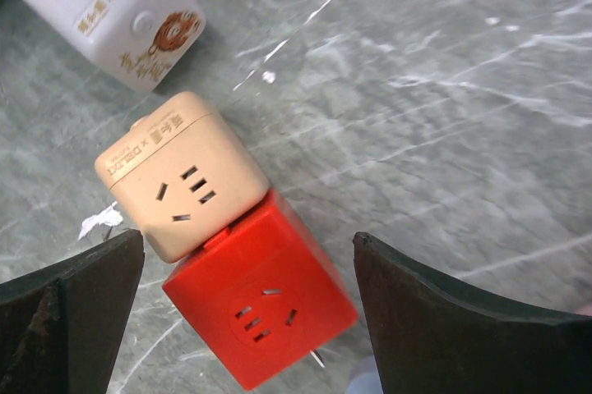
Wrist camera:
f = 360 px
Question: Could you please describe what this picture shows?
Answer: Two dark gripper fingers are positioned on either side of a red cube-shaped socket block, which sits against a beige one on a grey marbled surface, with part of a white block visible nearby.

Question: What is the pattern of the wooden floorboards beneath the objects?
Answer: The surface is grey and marble-patterned, not floorboards.

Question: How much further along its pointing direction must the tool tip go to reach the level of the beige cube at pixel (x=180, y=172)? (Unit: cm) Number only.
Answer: 2.1

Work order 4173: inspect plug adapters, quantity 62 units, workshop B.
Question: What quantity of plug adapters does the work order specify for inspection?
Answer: 62 units

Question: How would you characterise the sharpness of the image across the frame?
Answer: The socket blocks are fairly sharp, whereas the right side of the background is blurred.

